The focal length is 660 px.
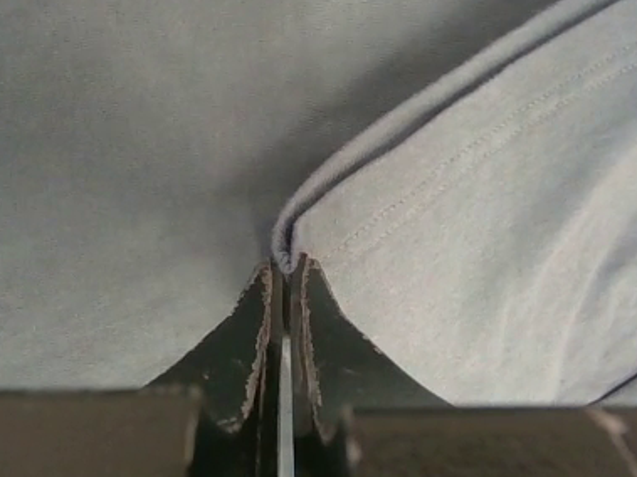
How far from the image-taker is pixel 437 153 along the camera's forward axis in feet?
0.602

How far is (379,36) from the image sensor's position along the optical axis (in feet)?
0.552

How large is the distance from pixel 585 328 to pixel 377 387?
7.58 inches

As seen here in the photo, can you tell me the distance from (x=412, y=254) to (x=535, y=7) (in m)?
0.082

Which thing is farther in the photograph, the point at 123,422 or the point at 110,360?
the point at 110,360

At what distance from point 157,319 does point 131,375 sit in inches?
0.60

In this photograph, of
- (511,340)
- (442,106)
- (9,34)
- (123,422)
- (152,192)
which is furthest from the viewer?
(511,340)

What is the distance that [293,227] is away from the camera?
0.556 ft

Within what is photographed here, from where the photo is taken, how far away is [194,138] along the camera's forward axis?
0.152 m

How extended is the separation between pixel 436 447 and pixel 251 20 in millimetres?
132

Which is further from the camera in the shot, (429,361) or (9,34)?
(429,361)

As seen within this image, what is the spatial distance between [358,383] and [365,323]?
112 mm

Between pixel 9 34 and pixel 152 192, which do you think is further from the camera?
pixel 152 192

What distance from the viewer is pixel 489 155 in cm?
19.5

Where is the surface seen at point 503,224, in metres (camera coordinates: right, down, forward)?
(0.058, -0.005, 0.209)

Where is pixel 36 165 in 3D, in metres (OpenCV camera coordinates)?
(-0.059, -0.015, 0.135)

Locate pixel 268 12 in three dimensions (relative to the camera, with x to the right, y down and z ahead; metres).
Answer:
(-0.012, -0.053, 0.151)

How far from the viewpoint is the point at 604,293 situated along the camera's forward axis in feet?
0.816

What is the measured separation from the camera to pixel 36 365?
0.150 meters

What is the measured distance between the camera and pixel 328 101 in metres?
0.167

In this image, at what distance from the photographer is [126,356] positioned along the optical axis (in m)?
0.161

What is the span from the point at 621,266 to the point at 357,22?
0.147 metres

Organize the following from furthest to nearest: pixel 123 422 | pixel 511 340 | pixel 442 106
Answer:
pixel 511 340 > pixel 442 106 > pixel 123 422
